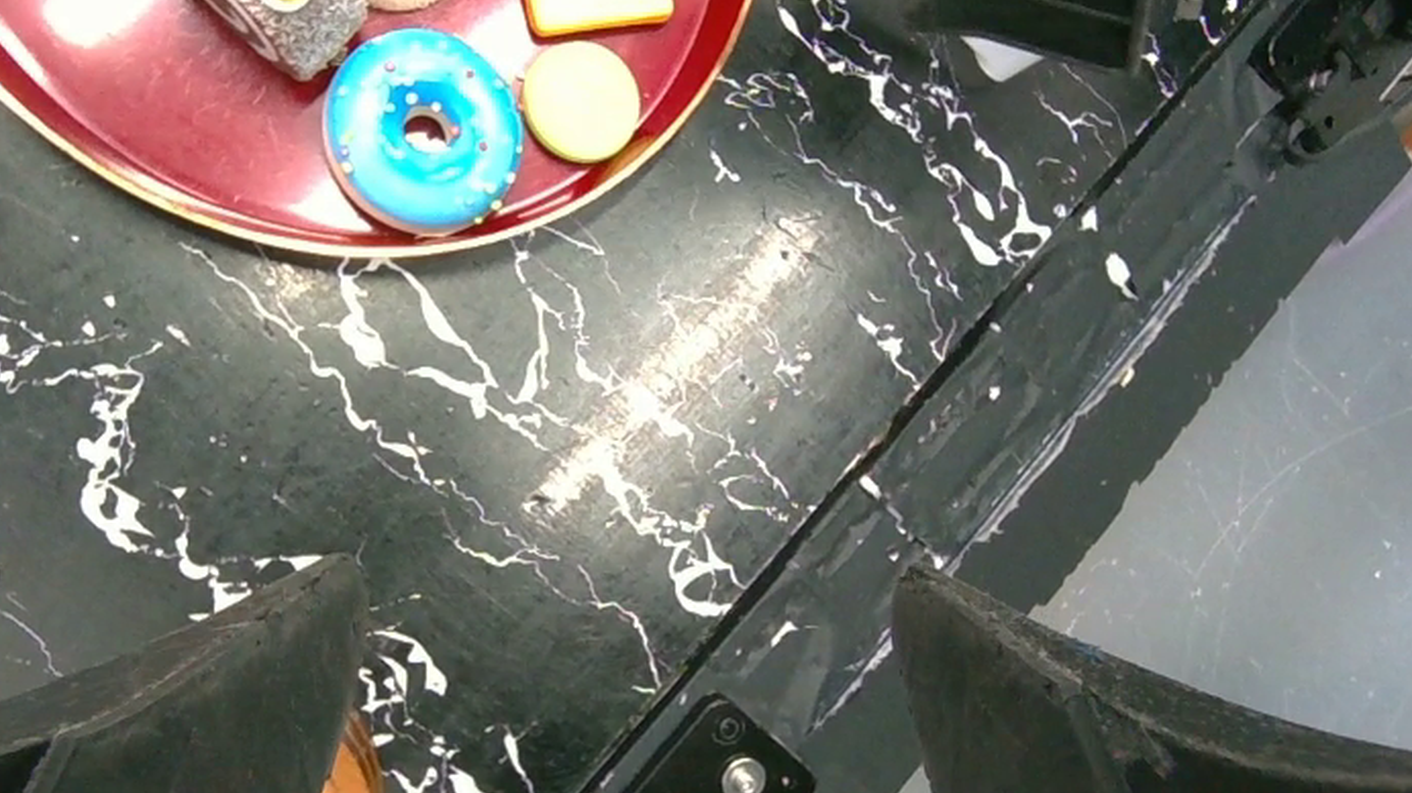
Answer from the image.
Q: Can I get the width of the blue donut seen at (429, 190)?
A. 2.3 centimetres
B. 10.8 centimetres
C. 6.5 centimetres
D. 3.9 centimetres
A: C
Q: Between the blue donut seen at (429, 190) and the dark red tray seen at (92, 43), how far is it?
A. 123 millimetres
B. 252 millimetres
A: A
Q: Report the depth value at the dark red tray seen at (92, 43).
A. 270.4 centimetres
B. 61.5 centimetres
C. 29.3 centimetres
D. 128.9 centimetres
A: C
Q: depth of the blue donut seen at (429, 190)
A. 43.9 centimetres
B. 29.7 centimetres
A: B
